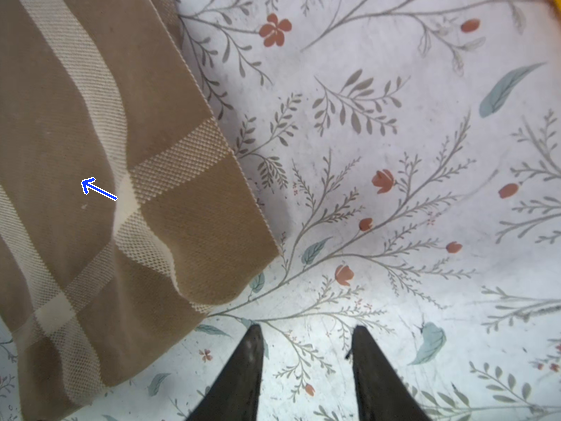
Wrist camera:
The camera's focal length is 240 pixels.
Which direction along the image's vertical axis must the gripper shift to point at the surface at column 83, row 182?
up
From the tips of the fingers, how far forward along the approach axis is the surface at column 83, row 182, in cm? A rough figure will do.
8 cm
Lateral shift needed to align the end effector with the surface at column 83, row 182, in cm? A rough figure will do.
left by 15 cm
